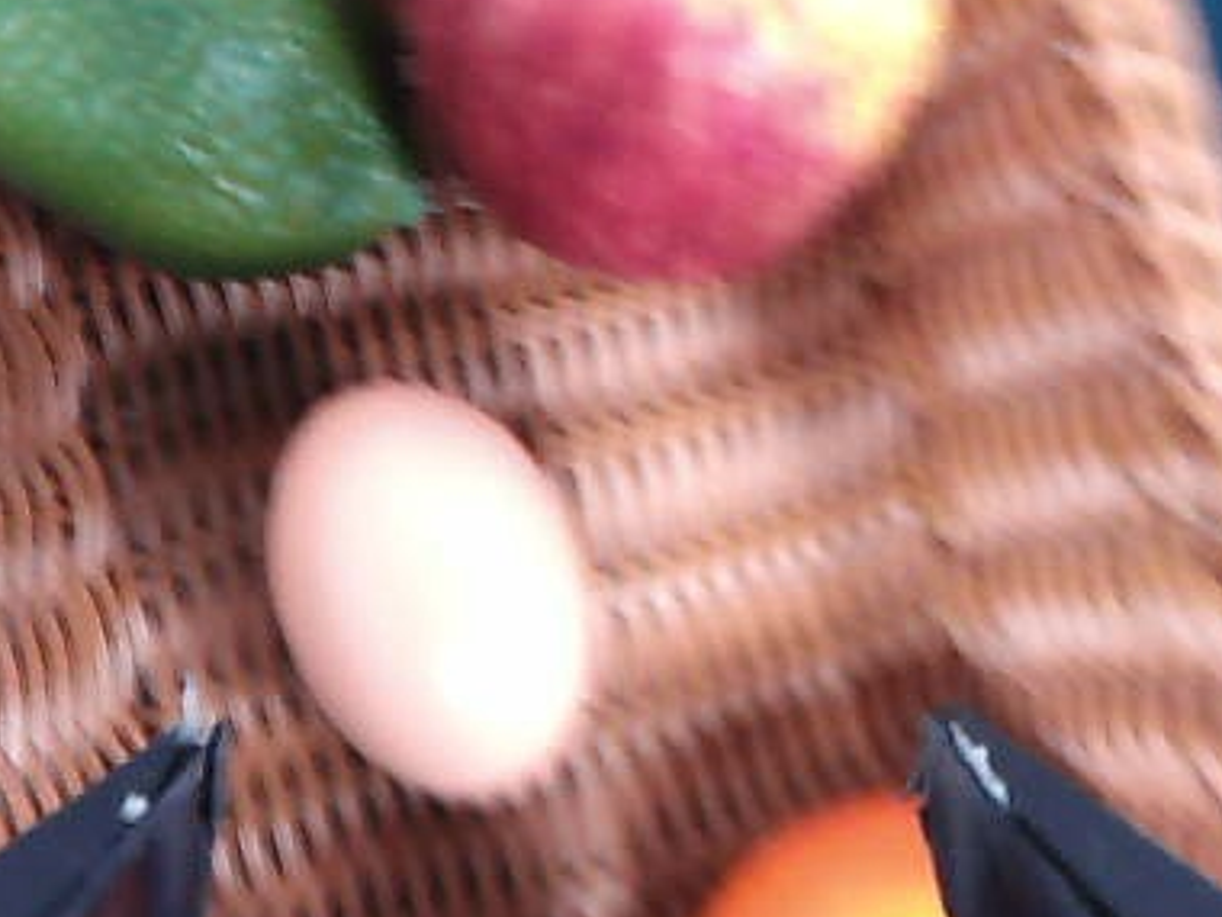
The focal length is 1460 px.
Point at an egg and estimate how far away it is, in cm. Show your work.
Position in the image: (429, 580)
Opposite edges: (427, 390), (427, 789)
Span in the image = 789 - 390 = 399 px
Real span ~ 5.5 cm
Distance from the camera = focal length * real span / span in the image = 1460 * 5.5 / 399 = 20.1 cm
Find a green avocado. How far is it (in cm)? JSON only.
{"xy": [49, 1], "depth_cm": 18.4}
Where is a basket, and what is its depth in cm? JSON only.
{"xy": [985, 458], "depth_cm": 22.8}
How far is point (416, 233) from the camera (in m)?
0.240
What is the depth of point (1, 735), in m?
0.203
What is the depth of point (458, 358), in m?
0.239
